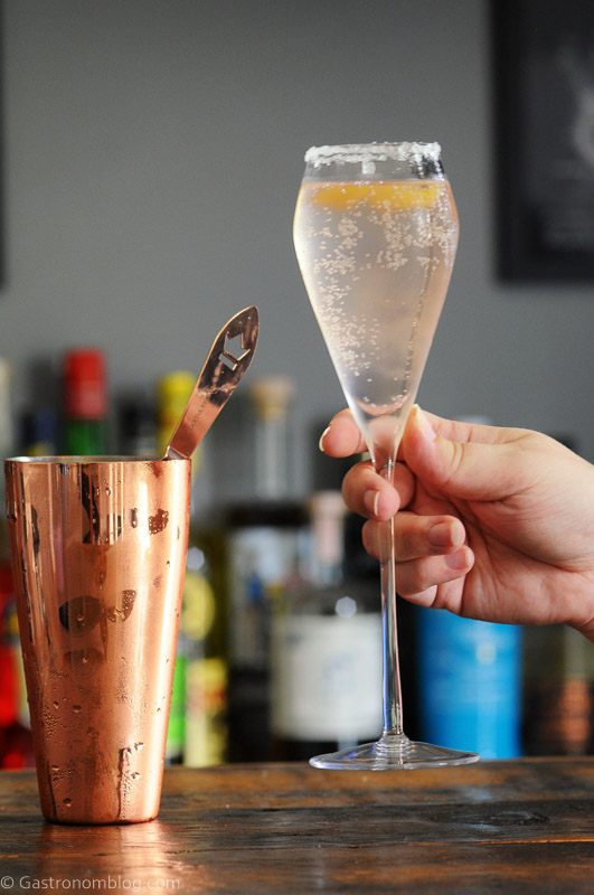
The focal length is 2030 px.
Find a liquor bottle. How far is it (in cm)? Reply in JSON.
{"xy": [198, 615], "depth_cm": 137.0}
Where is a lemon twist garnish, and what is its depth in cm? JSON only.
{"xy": [378, 195], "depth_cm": 78.5}
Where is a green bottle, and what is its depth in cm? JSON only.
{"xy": [85, 403], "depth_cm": 135.7}
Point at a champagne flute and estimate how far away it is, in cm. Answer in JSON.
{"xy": [378, 336], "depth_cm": 79.4}
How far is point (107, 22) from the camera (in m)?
1.419
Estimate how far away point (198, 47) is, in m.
1.431
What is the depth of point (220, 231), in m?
1.447
